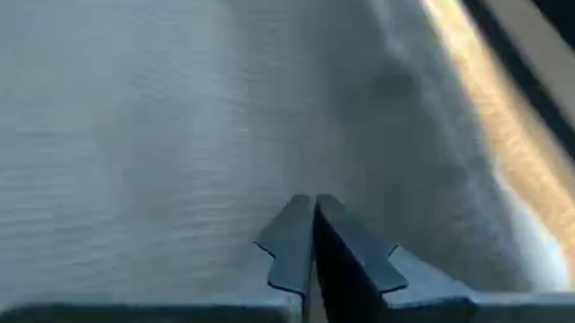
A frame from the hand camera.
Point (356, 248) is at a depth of 7.3 centimetres.
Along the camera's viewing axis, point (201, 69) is 15.0 centimetres out.
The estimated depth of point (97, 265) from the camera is 12.1 centimetres.
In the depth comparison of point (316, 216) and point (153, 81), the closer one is point (316, 216).
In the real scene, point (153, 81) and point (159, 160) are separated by 3.2 centimetres, point to point.
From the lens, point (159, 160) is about 13.5 centimetres away.
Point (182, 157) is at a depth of 13.7 centimetres.
